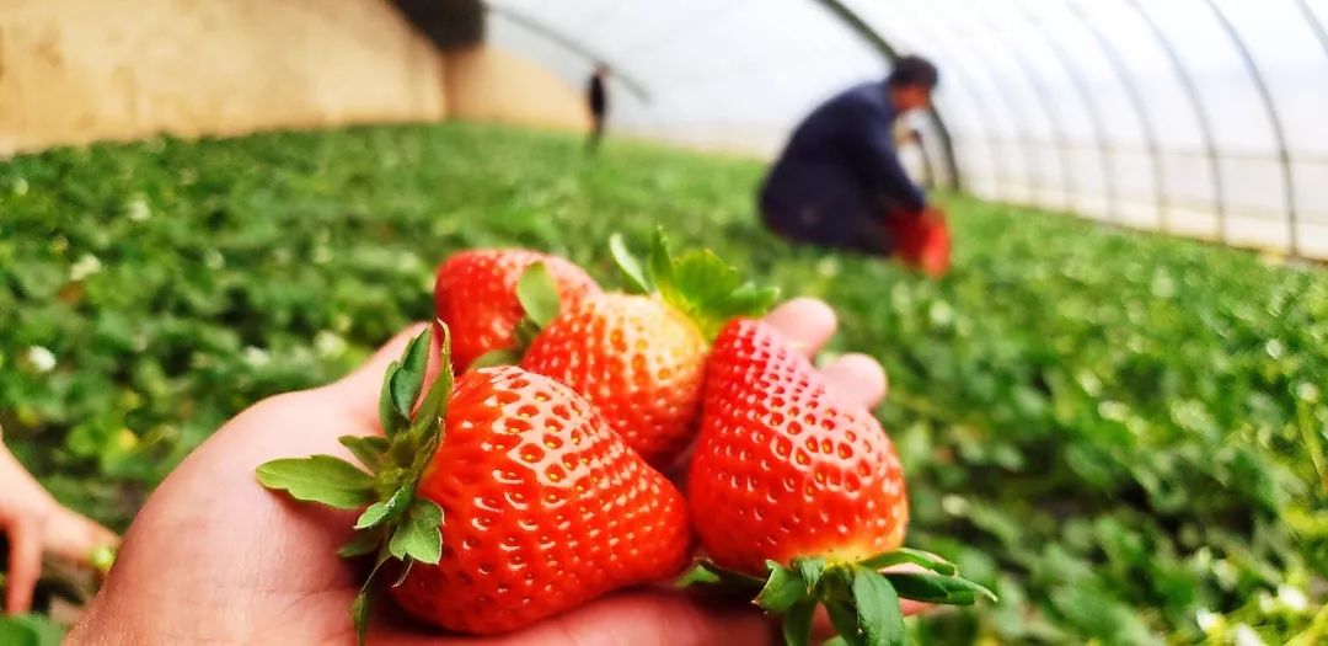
Let's figure out how wide the large red strawberry at pixel (646, 345) is.
(A) 71 millimetres
(B) 42 millimetres
B
Please, the length of the strawberry stem at pixel (694, 283)?
(A) 10 millimetres
(B) 38 millimetres
(C) 20 millimetres
(D) 5 millimetres
B
